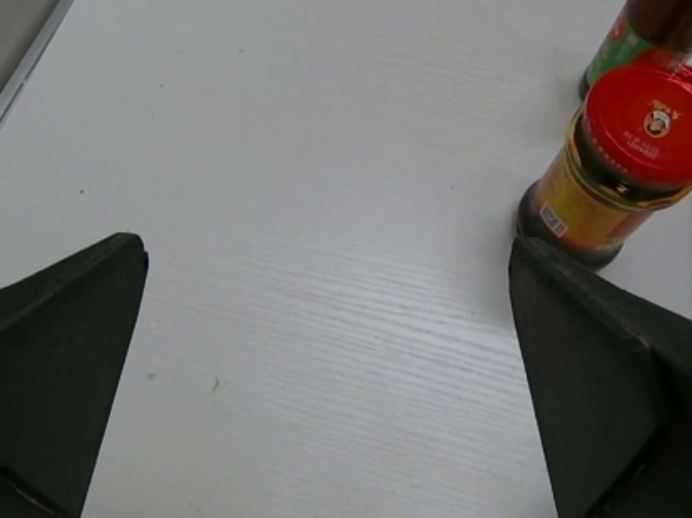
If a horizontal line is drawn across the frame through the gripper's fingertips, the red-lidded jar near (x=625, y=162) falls above it.
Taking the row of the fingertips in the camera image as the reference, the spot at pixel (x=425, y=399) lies below it.
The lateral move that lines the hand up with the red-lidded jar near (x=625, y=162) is 13.0 centimeters to the right.
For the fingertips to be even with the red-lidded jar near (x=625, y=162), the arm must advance 11.0 centimeters.
